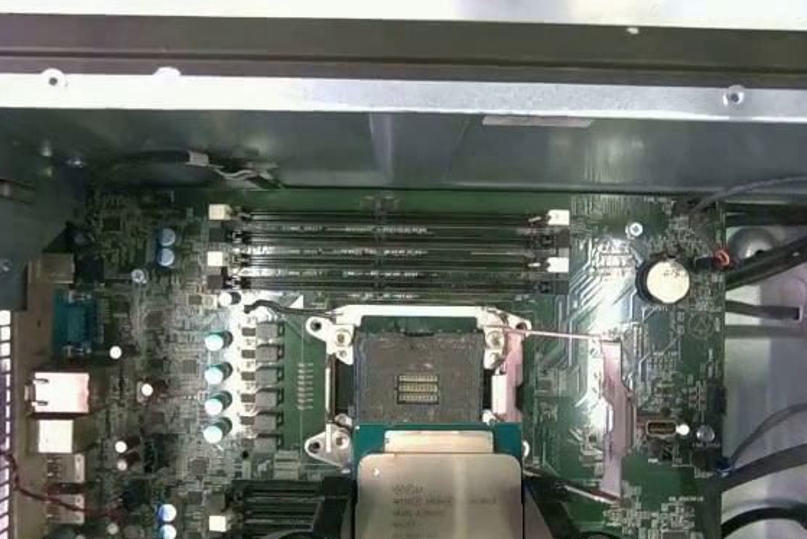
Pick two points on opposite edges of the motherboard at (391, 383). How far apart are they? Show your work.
True size ≈ 30.2 cm
Opposite edges: (35, 383), (721, 383)
Size in the image = 721 - 35 = 686 px
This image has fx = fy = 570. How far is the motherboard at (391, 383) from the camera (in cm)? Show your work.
Distance from the camera = focal length · true size / size in the image = 570 · 30.2 / 686 = 25.1 cm
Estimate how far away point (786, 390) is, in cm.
28.0
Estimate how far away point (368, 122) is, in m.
0.158
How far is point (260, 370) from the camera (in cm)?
25.9
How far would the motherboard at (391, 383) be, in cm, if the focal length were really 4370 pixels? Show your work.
Distance from the camera = focal length · true size / size in the image = 4370 · 30.2 / 686 = 192.4 cm
